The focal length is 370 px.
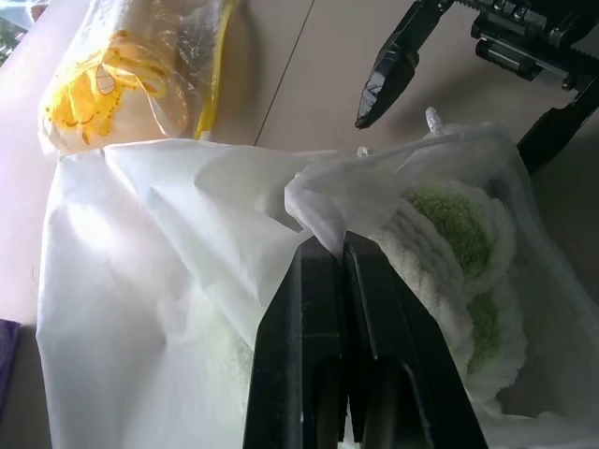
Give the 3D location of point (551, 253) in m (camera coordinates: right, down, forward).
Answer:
(0.105, 0.012, 0.152)

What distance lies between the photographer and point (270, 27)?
295mm

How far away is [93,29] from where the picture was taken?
0.856 feet

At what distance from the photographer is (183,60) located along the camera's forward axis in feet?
0.858

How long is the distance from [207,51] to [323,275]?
25.7cm

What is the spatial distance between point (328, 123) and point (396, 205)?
0.408 ft

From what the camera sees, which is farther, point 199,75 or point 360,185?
point 199,75

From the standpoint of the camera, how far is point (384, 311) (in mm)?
64

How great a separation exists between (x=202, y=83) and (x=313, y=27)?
0.094 metres

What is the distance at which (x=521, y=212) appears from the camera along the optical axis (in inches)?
6.20

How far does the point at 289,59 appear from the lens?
0.885 feet

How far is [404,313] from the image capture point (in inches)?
2.53

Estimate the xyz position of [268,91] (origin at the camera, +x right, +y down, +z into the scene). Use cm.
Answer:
(-2.3, -9.5, 26.1)

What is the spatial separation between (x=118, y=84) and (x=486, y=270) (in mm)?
234

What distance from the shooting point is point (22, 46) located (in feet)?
1.491

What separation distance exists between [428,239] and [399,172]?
2.8 cm

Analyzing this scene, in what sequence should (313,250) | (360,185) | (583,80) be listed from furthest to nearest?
(583,80) > (360,185) > (313,250)

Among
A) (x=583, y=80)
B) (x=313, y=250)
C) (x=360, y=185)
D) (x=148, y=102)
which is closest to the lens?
(x=313, y=250)

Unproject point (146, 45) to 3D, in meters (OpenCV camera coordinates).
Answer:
(-0.104, -0.122, 0.248)

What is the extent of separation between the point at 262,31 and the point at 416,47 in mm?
150

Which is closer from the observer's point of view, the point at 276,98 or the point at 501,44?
the point at 501,44

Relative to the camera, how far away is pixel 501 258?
134 millimetres

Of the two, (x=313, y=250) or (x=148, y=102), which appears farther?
(x=148, y=102)
